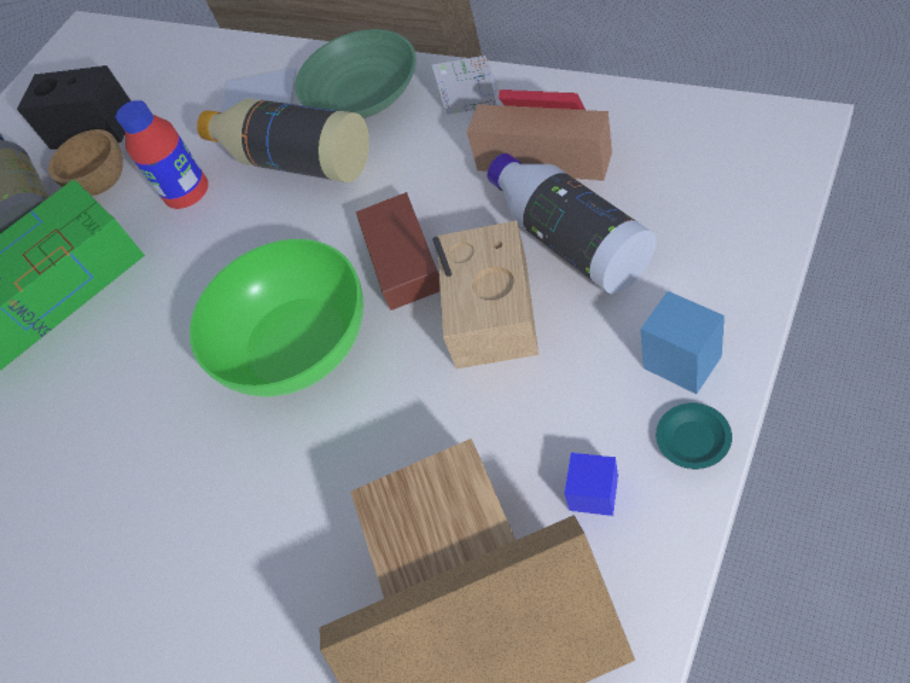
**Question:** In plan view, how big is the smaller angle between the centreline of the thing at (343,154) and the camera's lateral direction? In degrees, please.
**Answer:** 23

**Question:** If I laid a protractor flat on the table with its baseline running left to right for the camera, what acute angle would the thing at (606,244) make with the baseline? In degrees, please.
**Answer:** 51

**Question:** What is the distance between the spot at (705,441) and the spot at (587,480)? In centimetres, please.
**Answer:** 9.4

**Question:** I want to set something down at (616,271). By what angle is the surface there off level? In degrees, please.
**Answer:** 90

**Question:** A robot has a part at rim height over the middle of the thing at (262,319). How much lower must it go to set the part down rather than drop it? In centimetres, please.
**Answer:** 4.6

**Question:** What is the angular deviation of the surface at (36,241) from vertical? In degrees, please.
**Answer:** 90

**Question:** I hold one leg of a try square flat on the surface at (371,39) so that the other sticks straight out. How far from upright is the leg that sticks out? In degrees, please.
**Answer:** 57

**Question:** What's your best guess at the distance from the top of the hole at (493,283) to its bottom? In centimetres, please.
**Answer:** 0.7

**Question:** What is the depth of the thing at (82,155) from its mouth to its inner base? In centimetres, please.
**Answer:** 3.0

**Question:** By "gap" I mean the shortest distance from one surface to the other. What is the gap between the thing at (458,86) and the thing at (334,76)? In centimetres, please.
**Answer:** 2.9

